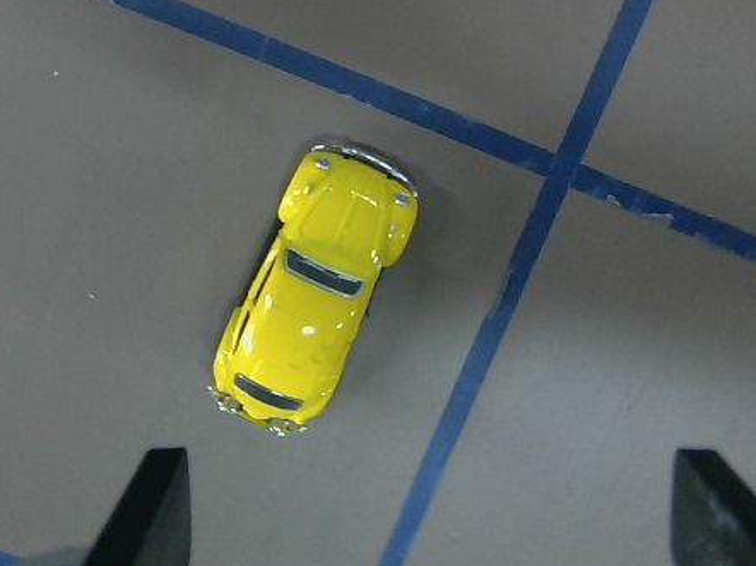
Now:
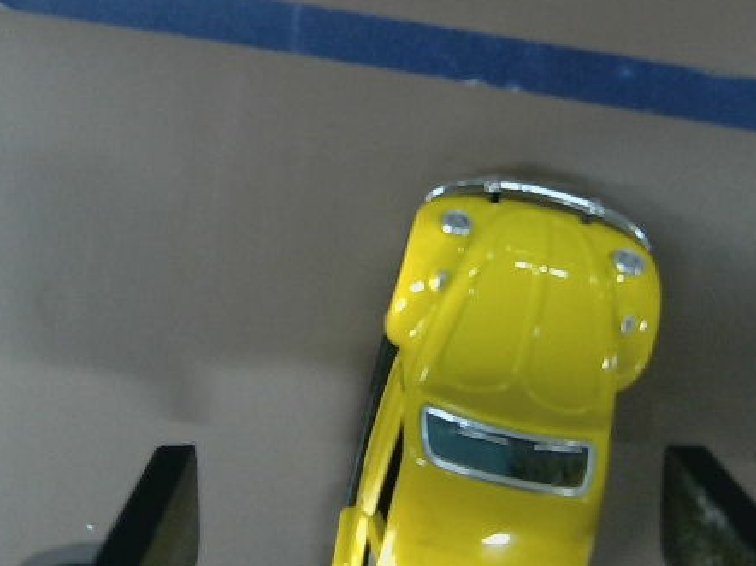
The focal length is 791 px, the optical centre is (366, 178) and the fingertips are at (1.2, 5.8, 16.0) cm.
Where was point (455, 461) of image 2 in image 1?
[299, 272]
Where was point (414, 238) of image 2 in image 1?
[301, 167]
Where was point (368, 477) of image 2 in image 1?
[254, 284]
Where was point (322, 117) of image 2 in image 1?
[267, 97]
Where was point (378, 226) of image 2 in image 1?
[285, 158]
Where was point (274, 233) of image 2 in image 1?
[230, 151]
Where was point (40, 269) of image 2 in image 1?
[98, 146]
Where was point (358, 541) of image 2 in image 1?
[241, 318]
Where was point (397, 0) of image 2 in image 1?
[318, 46]
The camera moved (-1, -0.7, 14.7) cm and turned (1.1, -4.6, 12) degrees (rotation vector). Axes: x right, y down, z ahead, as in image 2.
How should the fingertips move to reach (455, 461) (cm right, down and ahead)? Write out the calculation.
Match in image 1: (299, 272)
Lens distortion: small
Without the rotation = (299, 272) rotated by (-1.1, 4.6, -12) degrees = (385, 292)
Shift in y = 292 - 461 = -169 px
Pixels from centre = 292 - 178 = 114 px
Depth = (focal length * move down - pixels from centre * move ahead) / shift = (791 * (-0.7) - 114 * 14.7) / (-169) = (-553.7 - 1675.8) / (-169) = -2229.5 / (-169) = 13.2 cm
Right of the camera = (x - centre x) * depth / focal length = (455 - 366) * 13.2 / 791 = 1.5 cm
Down from the camera = (y - centre y) * depth / focal length = (461 - 178) * 13.2 / 791 = 4.7 cm
From the fingertips = (right, down, depth) - fingertips = (1.5, 4.7, 13.2) - (1.2, 5.8, 16.0) = (0.3, -1.1, -2.8) cm
Would the fingertips close on that exact spot? maybe
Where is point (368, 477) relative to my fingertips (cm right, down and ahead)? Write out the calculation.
Match in image 1: (254, 284)
Lens distortion: small
Without the rotation = (254, 284) rotated by (-1.1, 4.6, -12) degrees = (343, 313)
Shift in y = 313 - 477 = -164 px
Pixels from centre = 313 - 178 = 135 px
Depth = (focal length * move down - pixels from centre * move ahead) / shift = (791 * (-0.7) - 135 * 14.7) / (-164) = (-553.7 - 1984.5) / (-164) = -2538.2 / (-164) = 15.5 cm
Right of the camera = (x - centre x) * depth / focal length = (368 - 366) * 15.5 / 791 = 0.0 cm
Down from the camera = (y - centre y) * depth / focal length = (477 - 178) * 15.5 / 791 = 5.9 cm
From the fingertips = (right, down, depth) - fingertips = (0.0, 5.9, 15.5) - (1.2, 5.8, 16.0) = (-1.2, 0.1, -0.5) cm
Would the fingertips close on that exact spot? yes
